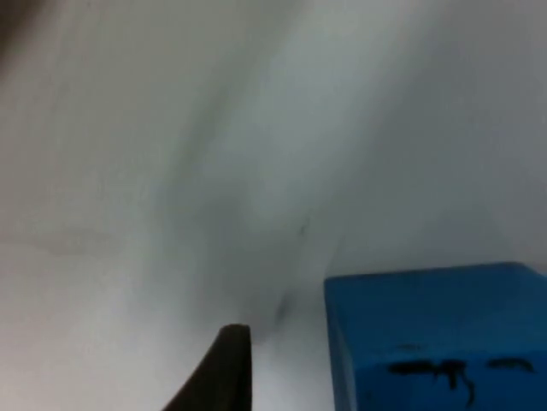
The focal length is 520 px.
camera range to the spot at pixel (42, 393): 139 mm
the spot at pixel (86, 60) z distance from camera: 125 mm
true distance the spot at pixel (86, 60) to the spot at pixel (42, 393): 86 mm
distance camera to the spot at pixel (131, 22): 124 mm
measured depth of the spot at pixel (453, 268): 132 mm
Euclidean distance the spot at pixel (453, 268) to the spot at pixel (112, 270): 86 mm
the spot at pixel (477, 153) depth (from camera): 129 mm
